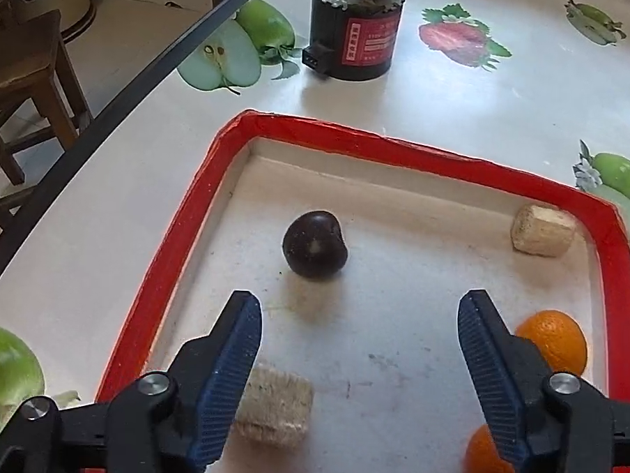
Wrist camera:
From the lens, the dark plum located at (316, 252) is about 6.9 inches away.
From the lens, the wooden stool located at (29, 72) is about 25.6 inches away.
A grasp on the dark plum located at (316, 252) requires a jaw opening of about 1.0 inches.
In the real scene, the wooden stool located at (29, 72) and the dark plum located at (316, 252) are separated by 33.0 inches, point to point.
